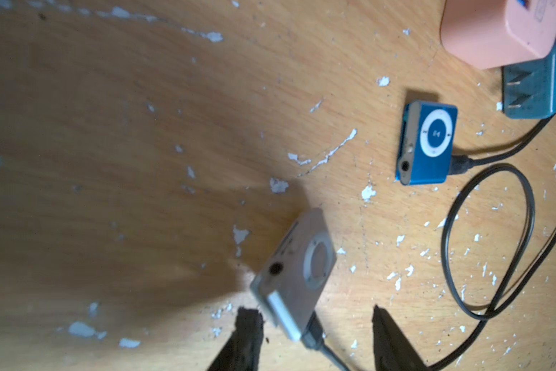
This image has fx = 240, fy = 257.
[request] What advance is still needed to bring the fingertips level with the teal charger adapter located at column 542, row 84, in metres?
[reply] roughly 0.091 m
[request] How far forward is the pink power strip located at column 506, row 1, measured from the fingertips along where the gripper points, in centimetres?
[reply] roughly 6.2 cm
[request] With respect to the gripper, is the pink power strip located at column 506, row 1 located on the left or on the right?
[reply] right
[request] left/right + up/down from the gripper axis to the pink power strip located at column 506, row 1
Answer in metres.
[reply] 0.082 m right / 0.106 m up
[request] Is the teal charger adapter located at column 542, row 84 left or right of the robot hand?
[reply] right
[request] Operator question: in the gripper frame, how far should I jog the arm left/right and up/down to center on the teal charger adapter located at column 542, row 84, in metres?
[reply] 0.137 m right / 0.073 m up
